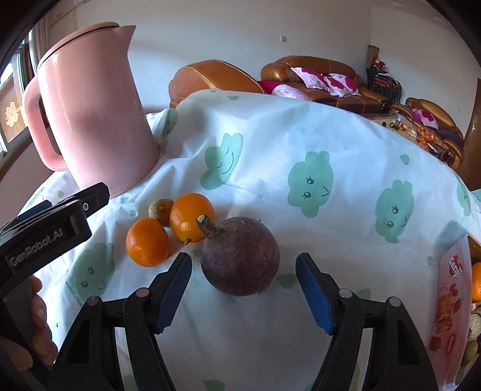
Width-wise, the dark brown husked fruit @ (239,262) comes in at 0.044 meters.
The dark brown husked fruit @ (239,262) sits 0.091 meters from the camera.
